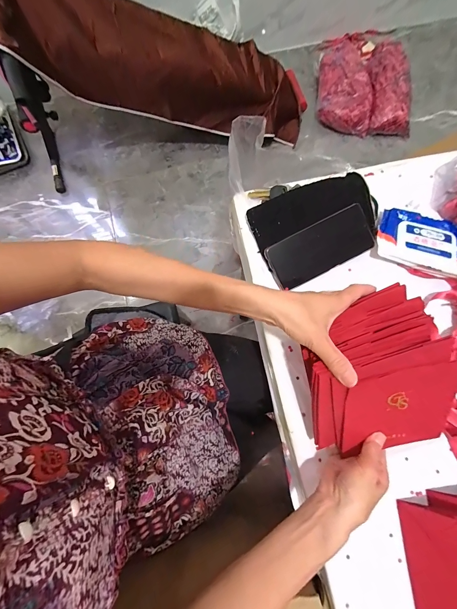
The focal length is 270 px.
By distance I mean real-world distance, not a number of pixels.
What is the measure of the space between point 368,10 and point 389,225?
1757mm

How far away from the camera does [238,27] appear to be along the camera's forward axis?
3.997ft

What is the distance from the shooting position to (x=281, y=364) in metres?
0.418

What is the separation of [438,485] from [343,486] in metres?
0.188

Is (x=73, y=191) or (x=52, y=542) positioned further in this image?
(x=73, y=191)

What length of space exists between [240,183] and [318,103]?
4.494ft

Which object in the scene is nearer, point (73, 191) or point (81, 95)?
point (81, 95)

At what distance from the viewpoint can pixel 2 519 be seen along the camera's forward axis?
172 mm

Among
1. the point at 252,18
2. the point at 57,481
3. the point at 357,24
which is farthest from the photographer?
the point at 357,24

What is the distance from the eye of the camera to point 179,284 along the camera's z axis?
29.8 centimetres

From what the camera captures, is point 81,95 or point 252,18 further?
point 252,18

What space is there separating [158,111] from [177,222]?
46.2cm

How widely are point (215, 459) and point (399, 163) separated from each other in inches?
25.25

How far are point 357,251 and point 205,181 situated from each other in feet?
3.640

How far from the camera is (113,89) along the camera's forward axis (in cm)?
103.2

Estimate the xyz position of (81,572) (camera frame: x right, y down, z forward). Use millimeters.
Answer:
(-114, 209, 207)

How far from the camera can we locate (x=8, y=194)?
1.407 metres

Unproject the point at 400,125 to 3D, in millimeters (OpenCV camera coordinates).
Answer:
(871, -906, 1343)

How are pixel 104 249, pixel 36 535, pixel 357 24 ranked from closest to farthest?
pixel 36 535 < pixel 104 249 < pixel 357 24

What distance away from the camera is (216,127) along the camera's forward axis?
3.949ft

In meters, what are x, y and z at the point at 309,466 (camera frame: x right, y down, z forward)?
(0.116, 0.232, 0.381)

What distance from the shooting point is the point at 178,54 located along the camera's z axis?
1040 mm

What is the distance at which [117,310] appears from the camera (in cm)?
62.8
